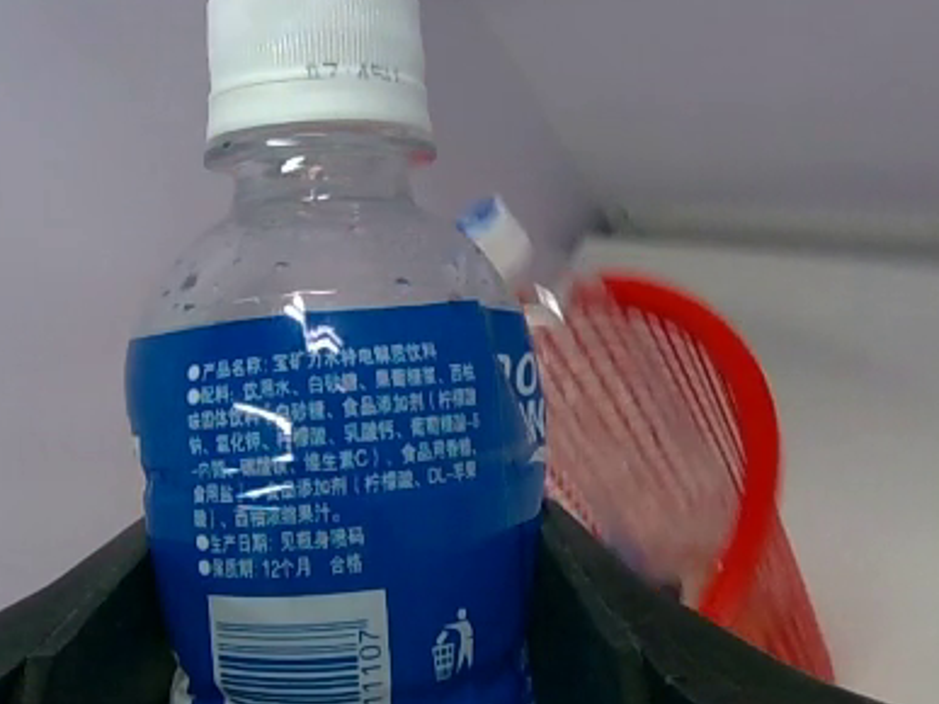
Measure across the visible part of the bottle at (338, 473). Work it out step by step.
Actual span ≈ 5.3 cm
Edges: (147, 480), (542, 466)
Apparent span = √((542 − 147)² + (480 − 466)²) = 395 px
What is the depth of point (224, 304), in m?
0.121
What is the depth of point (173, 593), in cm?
12.2
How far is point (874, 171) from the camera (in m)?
0.630
